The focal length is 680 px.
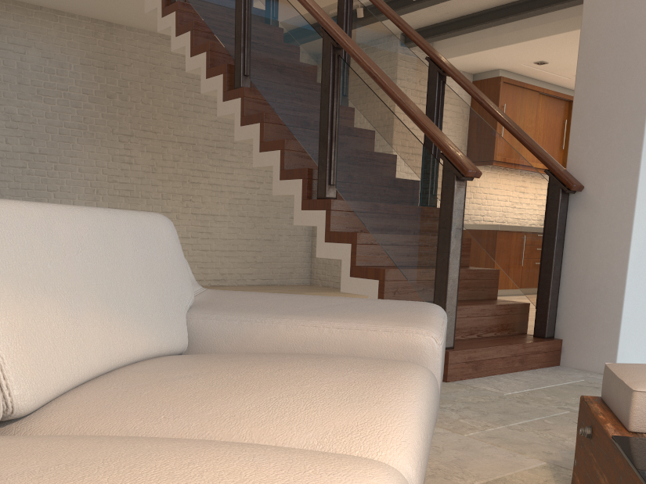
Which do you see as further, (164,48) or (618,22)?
(164,48)

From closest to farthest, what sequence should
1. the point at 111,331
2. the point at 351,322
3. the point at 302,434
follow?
1. the point at 302,434
2. the point at 111,331
3. the point at 351,322

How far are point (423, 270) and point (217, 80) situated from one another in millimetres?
2447

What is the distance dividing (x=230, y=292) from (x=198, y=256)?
6.58 m

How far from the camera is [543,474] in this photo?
6.70 ft

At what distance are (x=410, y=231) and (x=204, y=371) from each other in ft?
8.01

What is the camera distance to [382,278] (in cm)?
378

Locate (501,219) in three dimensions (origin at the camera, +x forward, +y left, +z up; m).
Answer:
(4.33, -1.11, 0.14)

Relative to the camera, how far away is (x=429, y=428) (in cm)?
123

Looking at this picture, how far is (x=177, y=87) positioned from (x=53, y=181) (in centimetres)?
185

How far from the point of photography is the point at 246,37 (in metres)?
5.00

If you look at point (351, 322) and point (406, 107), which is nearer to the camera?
point (351, 322)

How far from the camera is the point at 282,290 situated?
336 inches

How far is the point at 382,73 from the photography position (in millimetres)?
3944

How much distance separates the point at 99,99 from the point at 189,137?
1103 mm

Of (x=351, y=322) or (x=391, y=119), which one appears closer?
(x=351, y=322)

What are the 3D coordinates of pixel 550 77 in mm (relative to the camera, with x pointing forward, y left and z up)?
(9242, -2925, 2077)

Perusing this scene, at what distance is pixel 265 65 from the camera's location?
15.8ft

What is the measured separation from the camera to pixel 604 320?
12.4 feet

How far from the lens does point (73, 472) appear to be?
0.76 m

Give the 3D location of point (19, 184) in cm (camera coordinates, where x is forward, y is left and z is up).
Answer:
(736, 315, 57)

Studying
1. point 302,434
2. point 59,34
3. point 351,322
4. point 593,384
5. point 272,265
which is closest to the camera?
point 302,434

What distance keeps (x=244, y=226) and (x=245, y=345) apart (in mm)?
7262
